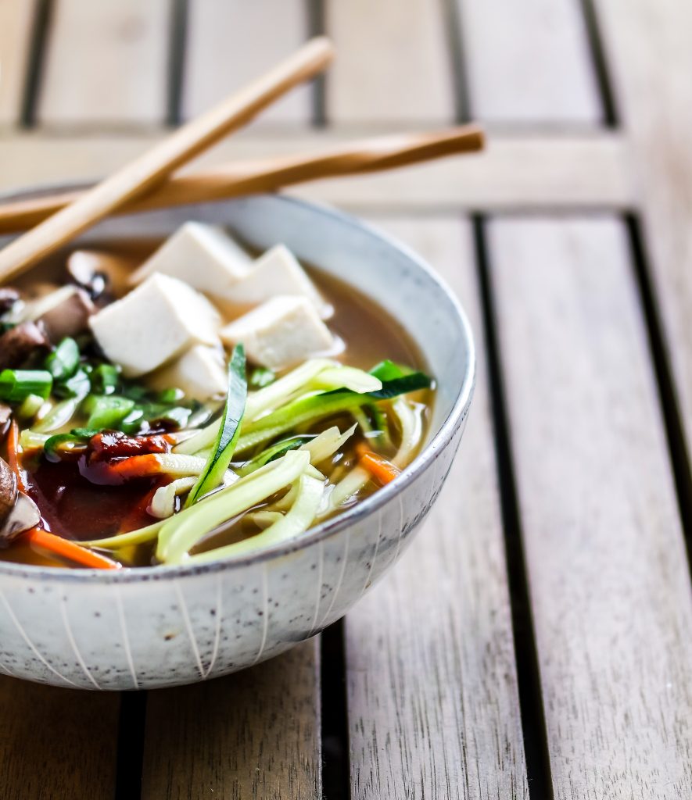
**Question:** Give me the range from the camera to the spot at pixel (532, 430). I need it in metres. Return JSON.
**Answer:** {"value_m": 0.454}

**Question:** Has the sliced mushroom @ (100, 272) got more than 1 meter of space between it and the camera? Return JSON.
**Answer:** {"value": false}

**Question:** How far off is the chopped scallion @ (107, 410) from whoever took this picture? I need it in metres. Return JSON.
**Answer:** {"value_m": 0.383}

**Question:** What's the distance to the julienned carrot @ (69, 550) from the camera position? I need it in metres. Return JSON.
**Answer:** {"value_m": 0.346}

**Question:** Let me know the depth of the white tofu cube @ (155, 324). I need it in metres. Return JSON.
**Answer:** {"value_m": 0.399}

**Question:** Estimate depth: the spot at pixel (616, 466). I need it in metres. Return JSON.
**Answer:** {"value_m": 0.443}

